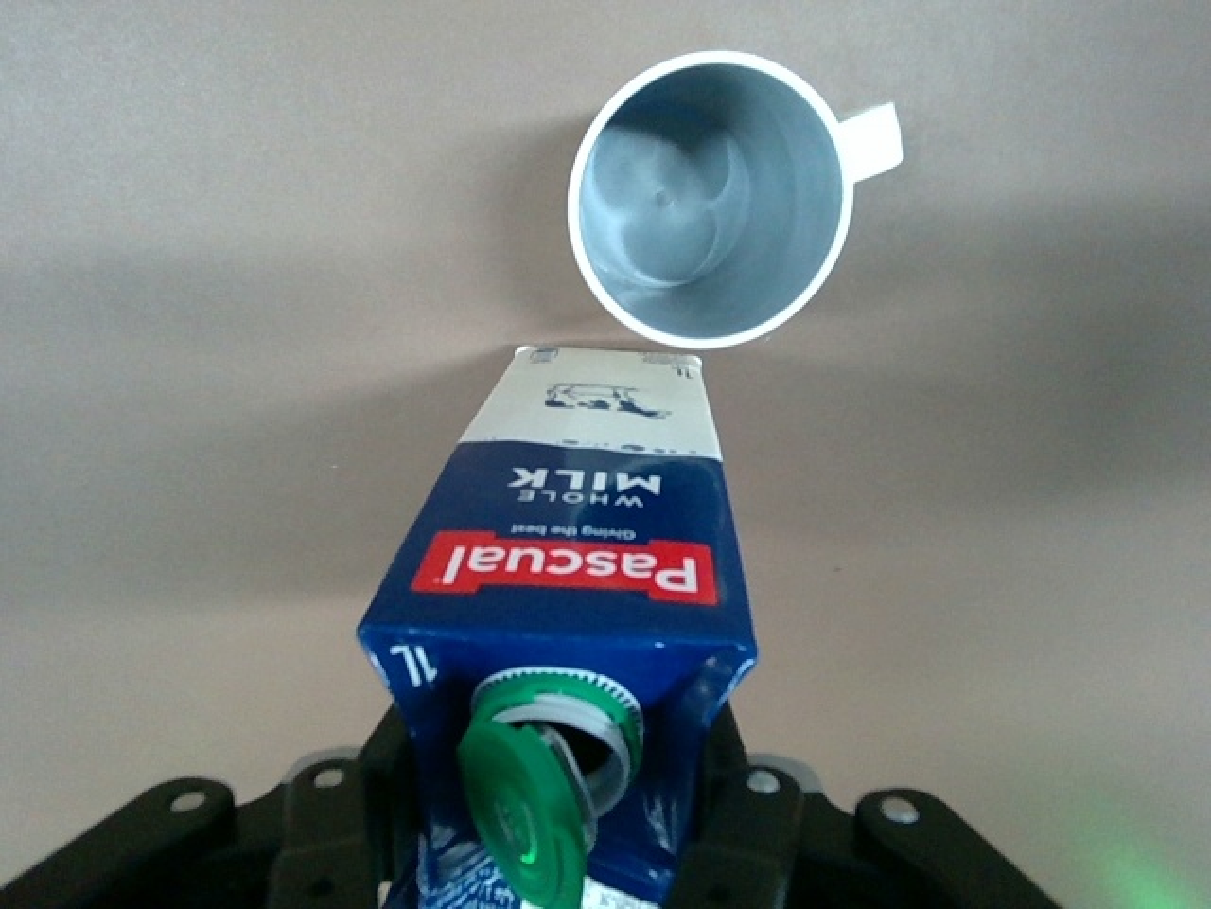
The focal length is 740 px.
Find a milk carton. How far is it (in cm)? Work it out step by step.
Pixel: (557, 629)
Opposite edges: (375, 664), (745, 598)
Apparent span = sqrt((745 - 375)^2 + (664 - 598)^2) = 376 px
Real span ≈ 6.5 cm
Depth = focal length * real span / apparent span = 740 * 6.5 / 376 = 12.8 cm
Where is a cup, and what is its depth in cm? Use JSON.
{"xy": [716, 171], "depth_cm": 29.2}
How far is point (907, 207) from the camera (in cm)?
30.6
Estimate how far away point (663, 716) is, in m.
0.13
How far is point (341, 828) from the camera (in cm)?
9.9
